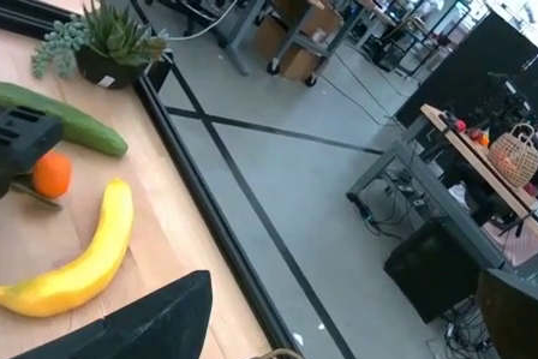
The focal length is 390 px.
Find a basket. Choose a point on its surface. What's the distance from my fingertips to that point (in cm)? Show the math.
Where the fingertips would meet: pixel (344, 284), depth ≈ 10.9 cm
Basket: pixel (514, 155), depth ≈ 233.7 cm
Forward = object depth − fingertip depth = 233.7 − 10.9 = 222.8 cm
Right of the fingertips ≈ 124.9 cm
Down from the fingertips ≈ -39.8 cm
Total distance = √(forward² + right² + down²) = √(222.8² + 124.9² + (-39.8)²) = 258.5 cm
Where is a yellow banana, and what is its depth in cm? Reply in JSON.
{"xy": [53, 293], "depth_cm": 31.2}
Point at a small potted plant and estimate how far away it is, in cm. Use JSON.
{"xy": [101, 42], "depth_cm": 50.7}
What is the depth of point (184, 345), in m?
0.088
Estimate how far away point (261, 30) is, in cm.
351.1
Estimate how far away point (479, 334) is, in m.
2.597
